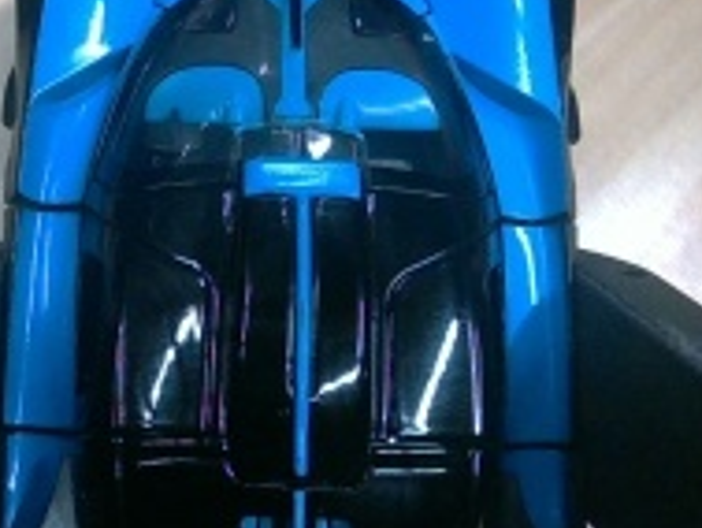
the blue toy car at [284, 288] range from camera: 8 centimeters
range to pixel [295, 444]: 8 centimeters
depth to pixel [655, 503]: 8 centimeters
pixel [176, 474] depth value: 8 centimeters
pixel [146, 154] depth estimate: 8 centimeters
